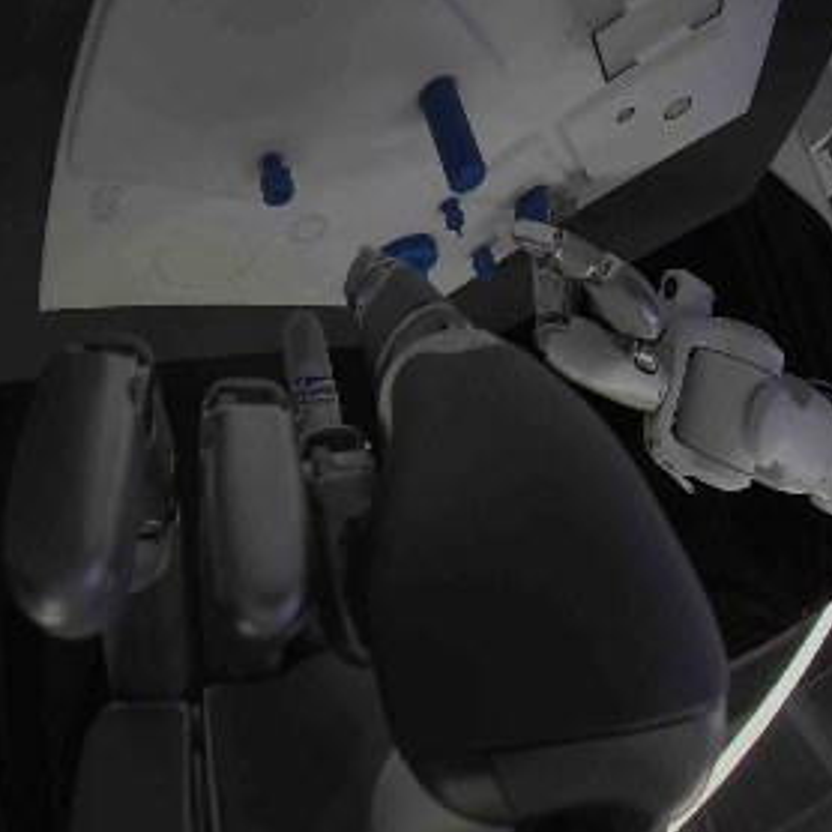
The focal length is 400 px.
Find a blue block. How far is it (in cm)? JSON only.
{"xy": [462, 160], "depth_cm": 14.3}
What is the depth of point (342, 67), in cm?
12.3
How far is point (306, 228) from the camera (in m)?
0.23
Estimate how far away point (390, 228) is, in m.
0.28
